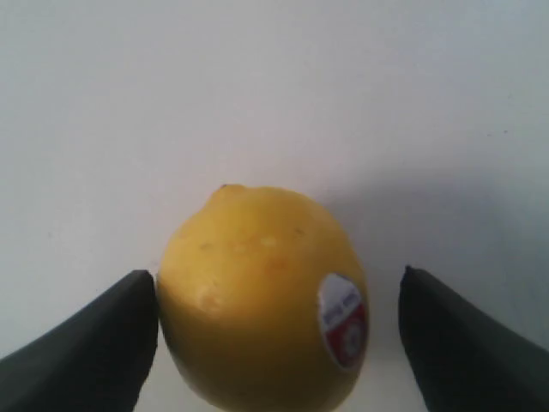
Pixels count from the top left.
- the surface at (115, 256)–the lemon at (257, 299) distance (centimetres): 8
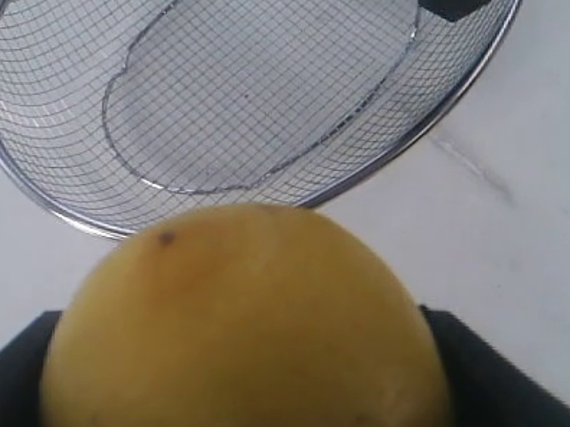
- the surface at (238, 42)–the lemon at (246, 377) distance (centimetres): 34
